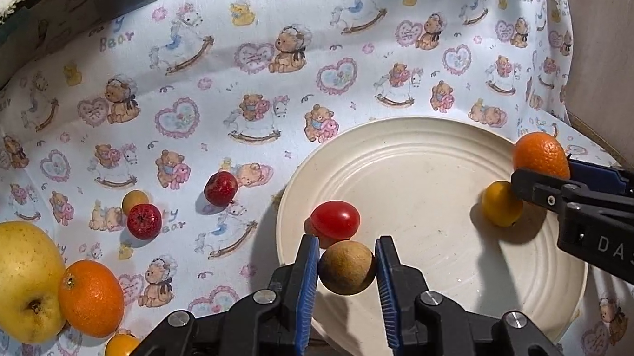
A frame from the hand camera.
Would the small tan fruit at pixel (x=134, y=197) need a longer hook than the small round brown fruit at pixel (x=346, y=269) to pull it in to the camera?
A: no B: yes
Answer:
B
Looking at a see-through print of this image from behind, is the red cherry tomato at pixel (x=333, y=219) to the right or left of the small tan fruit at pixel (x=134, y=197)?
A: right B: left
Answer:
B
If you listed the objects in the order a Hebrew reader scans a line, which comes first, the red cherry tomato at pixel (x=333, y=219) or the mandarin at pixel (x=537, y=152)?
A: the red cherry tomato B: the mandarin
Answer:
B
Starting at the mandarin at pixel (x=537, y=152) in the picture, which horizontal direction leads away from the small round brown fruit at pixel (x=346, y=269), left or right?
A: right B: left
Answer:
A
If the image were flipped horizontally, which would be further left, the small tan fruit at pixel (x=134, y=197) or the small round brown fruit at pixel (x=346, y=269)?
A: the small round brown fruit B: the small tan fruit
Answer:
A
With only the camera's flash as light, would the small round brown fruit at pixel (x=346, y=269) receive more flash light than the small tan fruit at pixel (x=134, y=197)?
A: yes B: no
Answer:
A
